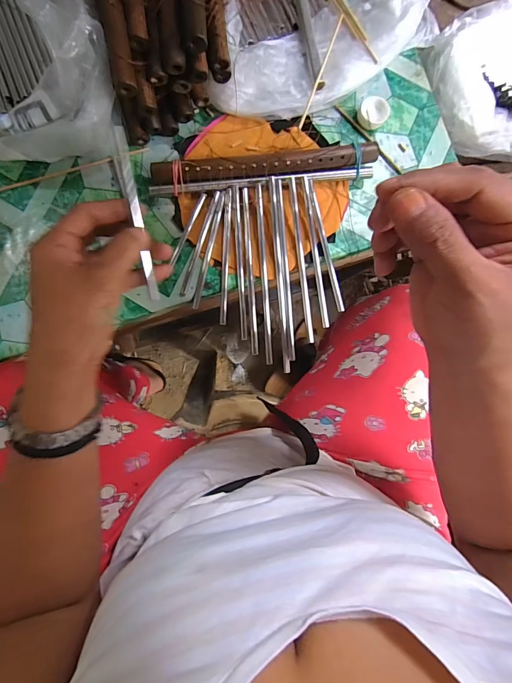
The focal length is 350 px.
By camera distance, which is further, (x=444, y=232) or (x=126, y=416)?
(x=126, y=416)

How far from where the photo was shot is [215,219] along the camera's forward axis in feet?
1.16

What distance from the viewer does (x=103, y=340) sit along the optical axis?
0.769 ft

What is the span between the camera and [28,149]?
0.30 metres

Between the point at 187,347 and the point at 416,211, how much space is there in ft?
2.68

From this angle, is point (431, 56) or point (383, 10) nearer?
point (383, 10)

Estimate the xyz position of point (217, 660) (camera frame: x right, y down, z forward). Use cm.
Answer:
(-2.2, 16.2, 19.4)

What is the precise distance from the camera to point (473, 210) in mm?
178

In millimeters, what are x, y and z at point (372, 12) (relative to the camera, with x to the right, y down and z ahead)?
(122, -356, 362)

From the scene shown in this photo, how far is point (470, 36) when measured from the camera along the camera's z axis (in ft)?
1.36

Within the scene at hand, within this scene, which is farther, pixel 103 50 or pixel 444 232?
pixel 103 50

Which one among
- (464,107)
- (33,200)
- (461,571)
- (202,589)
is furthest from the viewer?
(464,107)

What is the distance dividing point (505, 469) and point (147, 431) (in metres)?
0.38

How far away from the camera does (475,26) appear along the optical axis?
413 millimetres

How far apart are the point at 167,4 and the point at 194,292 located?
261 mm

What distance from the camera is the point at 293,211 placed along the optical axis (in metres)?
0.36

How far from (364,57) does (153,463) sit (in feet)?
1.72

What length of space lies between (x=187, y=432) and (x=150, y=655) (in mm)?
323

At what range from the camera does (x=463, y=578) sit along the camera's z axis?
0.24 meters

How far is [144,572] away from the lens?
24.5cm

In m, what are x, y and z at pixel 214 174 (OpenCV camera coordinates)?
(-0.045, -0.172, 0.340)

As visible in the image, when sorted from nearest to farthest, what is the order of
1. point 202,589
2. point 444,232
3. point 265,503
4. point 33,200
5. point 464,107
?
1. point 444,232
2. point 202,589
3. point 265,503
4. point 33,200
5. point 464,107

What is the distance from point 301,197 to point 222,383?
2.158 feet
